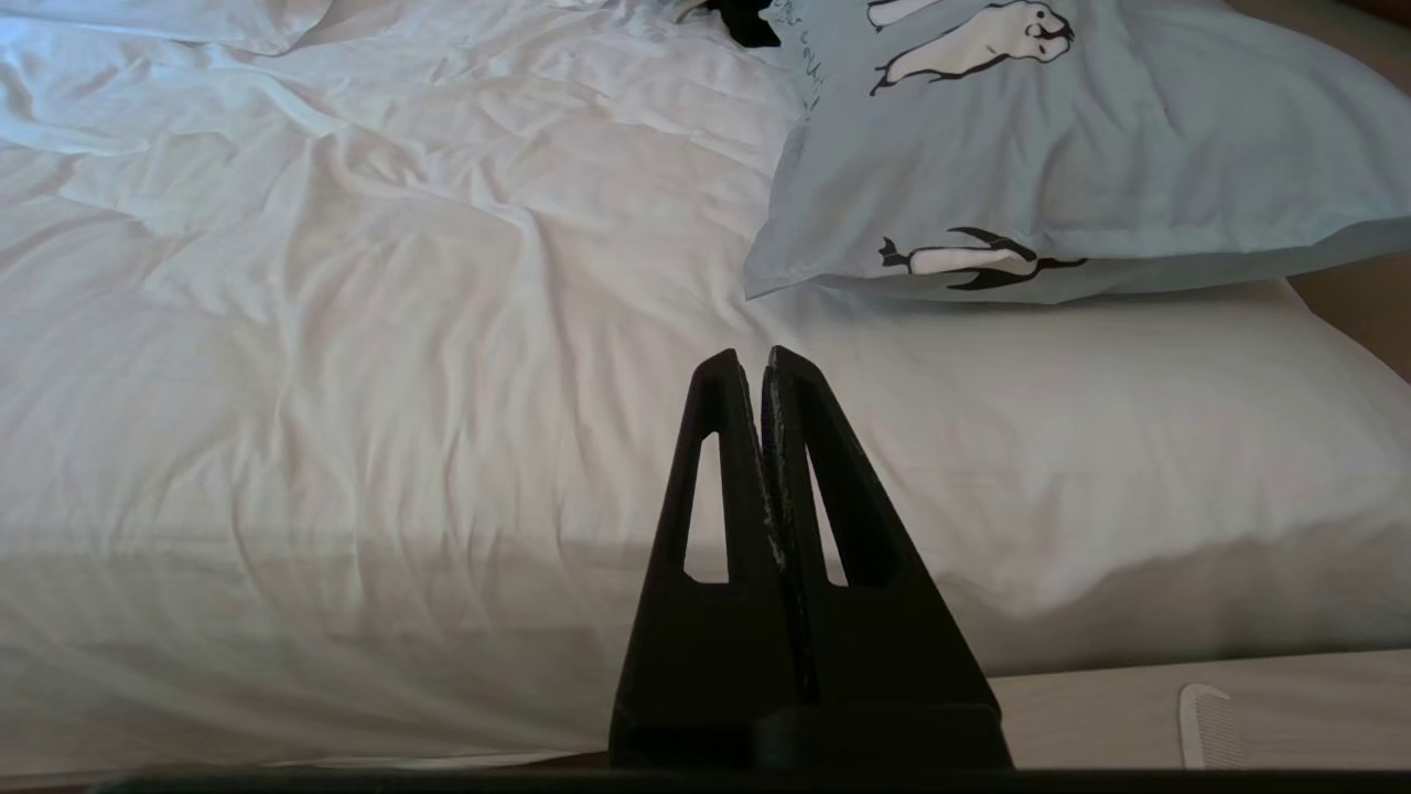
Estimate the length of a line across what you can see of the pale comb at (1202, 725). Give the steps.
True size ≈ 2.8 cm
Endpoints: (1178, 728), (1233, 723)
Size in the image = √((1233 - 1178)² + (728 - 723)²) = 55 px
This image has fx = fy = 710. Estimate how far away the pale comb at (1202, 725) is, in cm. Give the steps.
Depth = focal length × true size / size in the image = 710 × 2.8 / 55 = 36.1 cm
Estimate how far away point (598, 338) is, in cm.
43.6
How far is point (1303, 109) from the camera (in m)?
0.360
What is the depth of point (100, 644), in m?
0.384
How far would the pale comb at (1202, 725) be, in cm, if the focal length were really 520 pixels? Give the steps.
Depth = focal length × true size / size in the image = 520 × 2.8 / 55 = 26.5 cm
